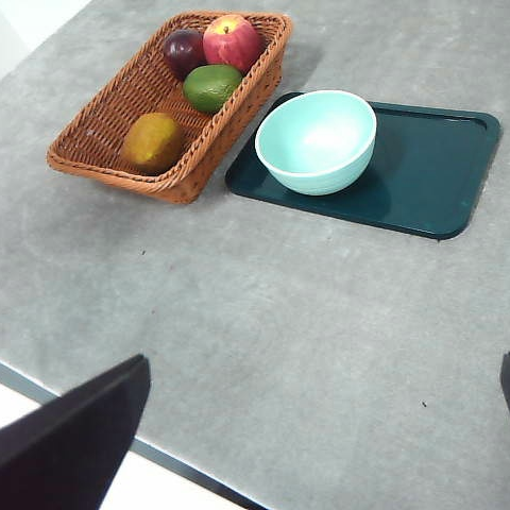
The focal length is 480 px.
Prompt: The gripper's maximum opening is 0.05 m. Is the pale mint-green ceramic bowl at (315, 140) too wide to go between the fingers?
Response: Yes

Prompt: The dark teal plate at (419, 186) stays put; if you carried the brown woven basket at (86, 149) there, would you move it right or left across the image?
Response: Right

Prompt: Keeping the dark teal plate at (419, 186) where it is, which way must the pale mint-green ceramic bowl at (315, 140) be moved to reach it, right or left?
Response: Right

